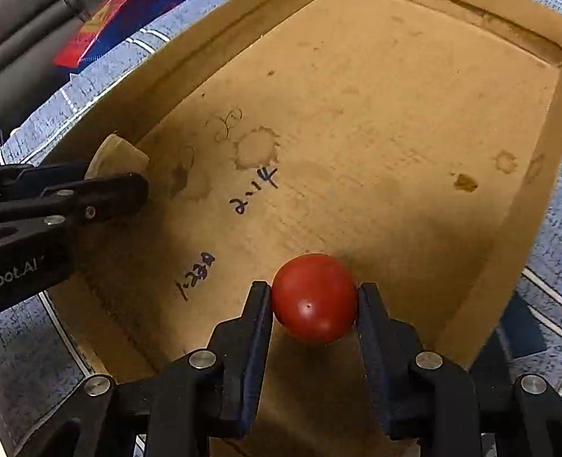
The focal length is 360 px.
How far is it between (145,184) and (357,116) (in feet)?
0.37

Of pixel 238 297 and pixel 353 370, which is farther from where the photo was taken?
pixel 238 297

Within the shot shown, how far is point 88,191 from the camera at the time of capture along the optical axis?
5.00 inches

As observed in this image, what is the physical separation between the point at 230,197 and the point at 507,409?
0.14 m

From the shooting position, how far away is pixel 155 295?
0.15 m

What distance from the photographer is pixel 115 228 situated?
0.573 feet

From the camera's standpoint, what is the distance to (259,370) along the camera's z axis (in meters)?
0.09

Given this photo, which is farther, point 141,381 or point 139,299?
point 139,299

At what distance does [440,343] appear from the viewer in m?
0.12

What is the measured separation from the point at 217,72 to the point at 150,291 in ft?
0.47

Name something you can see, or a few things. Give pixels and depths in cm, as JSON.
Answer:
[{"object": "tomato", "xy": [314, 305], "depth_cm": 10.9}, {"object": "box", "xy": [373, 124], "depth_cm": 17.2}]

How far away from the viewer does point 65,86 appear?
0.770 feet

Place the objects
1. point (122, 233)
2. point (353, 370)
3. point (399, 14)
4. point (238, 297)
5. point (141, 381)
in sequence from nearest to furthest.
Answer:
point (141, 381) → point (353, 370) → point (238, 297) → point (122, 233) → point (399, 14)

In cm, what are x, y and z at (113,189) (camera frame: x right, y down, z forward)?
(-7.1, -1.5, 13.8)

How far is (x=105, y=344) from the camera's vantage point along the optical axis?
12.3 centimetres

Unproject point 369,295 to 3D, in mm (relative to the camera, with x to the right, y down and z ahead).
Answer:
(28, 21, 107)

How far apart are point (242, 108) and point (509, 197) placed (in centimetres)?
15.1

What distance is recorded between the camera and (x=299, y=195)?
0.16 meters
